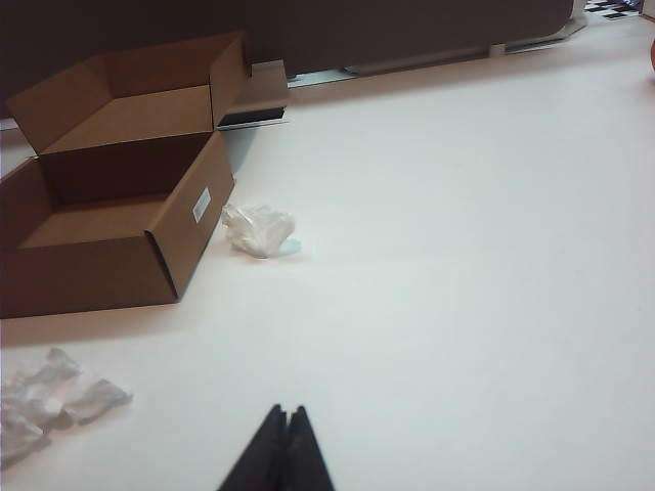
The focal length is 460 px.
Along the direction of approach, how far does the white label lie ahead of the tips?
11.7 inches
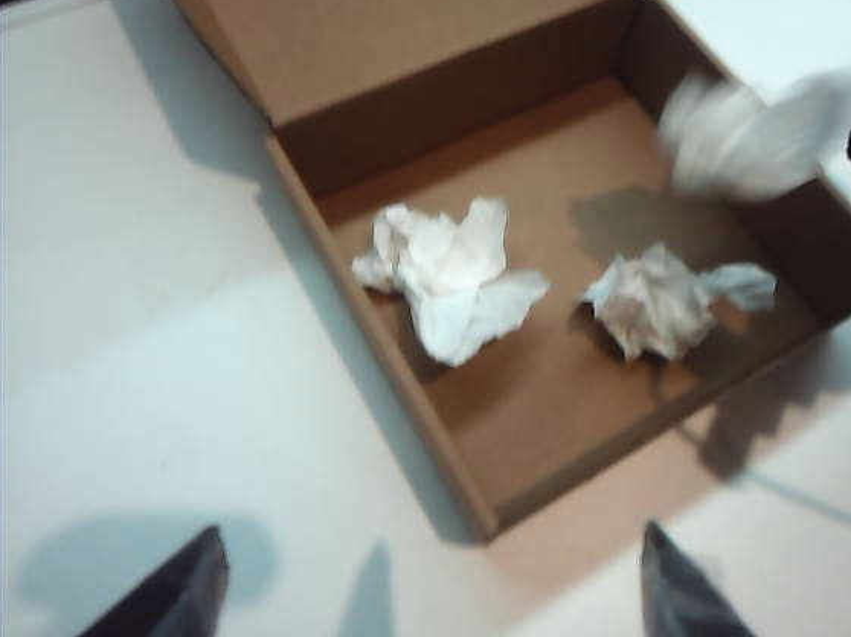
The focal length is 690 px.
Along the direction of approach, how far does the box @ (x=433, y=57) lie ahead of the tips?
10.1 inches
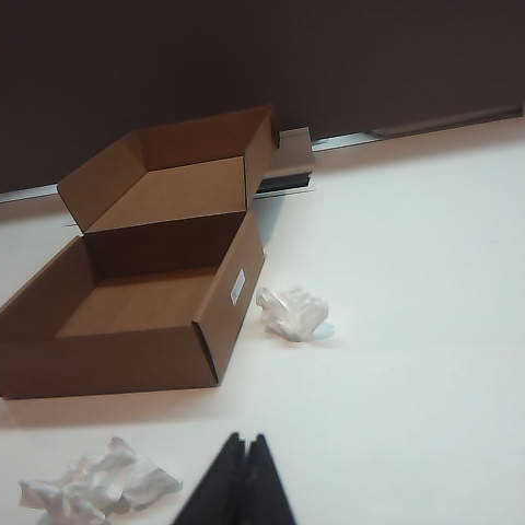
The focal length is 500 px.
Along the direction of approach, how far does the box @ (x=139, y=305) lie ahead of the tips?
13.5 inches
